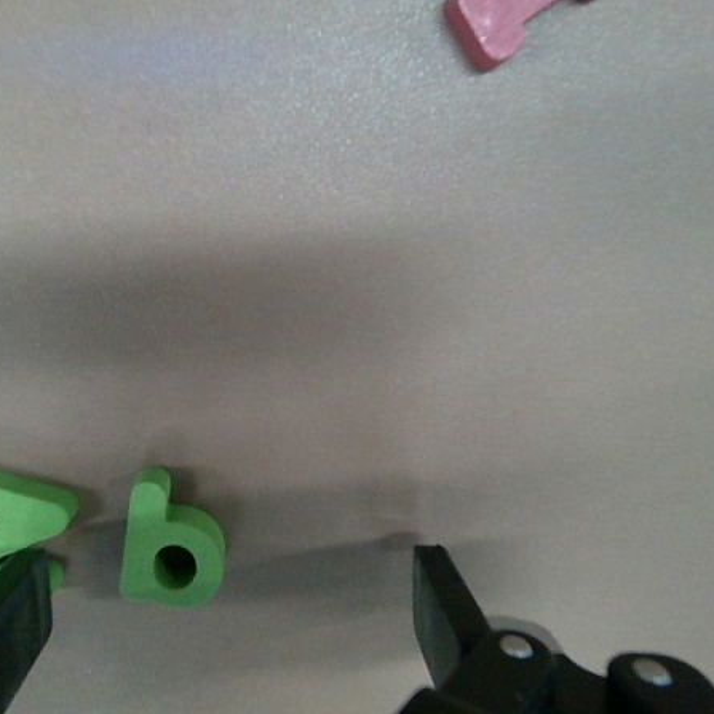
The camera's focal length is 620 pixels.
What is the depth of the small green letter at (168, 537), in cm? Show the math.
Physical size ≈ 2.3 cm
Endpoints: (127, 533), (224, 544)
Apparent size = √((224 − 127)² + (544 − 533)²) = 98 px
Distance from the camera = focal length × physical size / apparent size = 620 × 2.3 / 98 = 14.6 cm
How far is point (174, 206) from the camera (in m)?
0.133
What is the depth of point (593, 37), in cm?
12.4
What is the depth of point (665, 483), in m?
0.146
